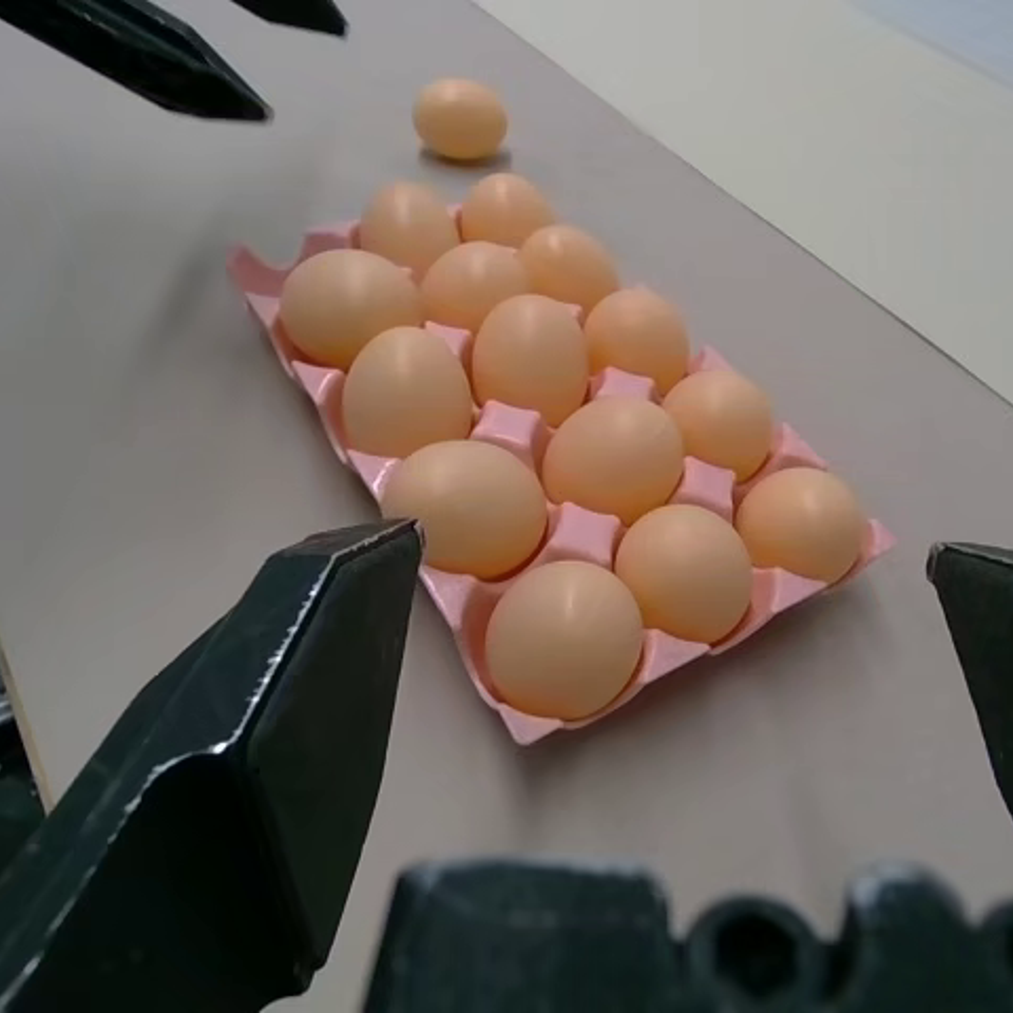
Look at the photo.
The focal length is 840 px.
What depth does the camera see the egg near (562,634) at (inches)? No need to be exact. 8 inches.
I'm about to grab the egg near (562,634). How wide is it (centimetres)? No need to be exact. 4 centimetres.
